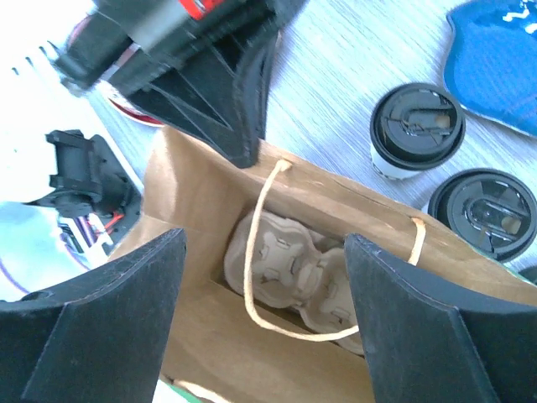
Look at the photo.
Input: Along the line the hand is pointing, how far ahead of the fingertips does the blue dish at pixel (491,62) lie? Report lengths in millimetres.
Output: 311 millimetres.
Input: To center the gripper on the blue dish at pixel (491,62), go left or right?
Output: Right.
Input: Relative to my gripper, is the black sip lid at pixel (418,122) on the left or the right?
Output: Right.
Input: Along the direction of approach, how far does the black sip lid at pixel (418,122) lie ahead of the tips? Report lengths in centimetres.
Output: 17.5 centimetres.
